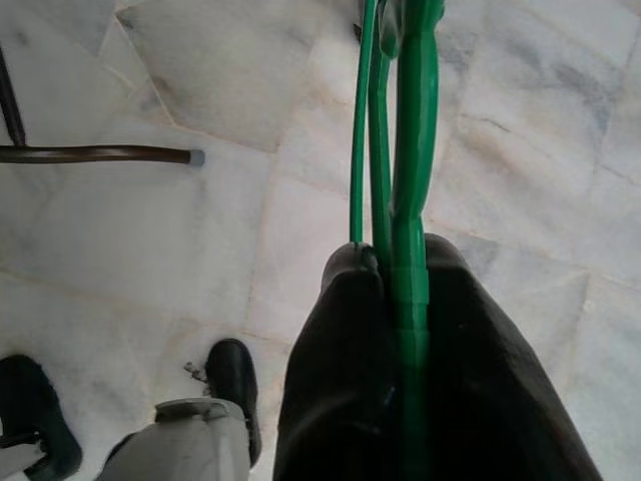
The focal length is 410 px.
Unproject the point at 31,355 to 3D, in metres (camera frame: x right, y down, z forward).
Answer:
(-0.422, 0.169, 0.587)

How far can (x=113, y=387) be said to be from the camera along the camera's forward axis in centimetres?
60.0

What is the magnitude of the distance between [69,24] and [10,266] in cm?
37.8

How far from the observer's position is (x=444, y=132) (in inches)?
27.70

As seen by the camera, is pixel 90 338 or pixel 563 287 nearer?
pixel 90 338

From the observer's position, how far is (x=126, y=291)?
610mm

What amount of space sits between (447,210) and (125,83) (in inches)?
22.14

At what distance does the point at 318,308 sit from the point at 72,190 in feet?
2.177

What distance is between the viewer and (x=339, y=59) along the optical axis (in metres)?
0.676

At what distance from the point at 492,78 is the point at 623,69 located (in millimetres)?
275

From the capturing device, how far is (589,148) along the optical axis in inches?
29.42

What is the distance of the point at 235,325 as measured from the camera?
63.0cm

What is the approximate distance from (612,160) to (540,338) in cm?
36.0

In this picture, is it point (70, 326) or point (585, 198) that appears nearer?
point (70, 326)

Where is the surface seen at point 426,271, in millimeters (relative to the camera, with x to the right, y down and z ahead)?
(17, 5, 67)

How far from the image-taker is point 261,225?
0.644 meters

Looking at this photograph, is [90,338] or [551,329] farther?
[551,329]

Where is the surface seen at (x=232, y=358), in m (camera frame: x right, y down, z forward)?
(-0.135, 0.182, 0.616)

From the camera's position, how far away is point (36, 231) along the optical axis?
0.596 m

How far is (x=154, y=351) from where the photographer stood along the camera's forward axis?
24.05 inches

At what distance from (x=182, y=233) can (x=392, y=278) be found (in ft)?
1.981
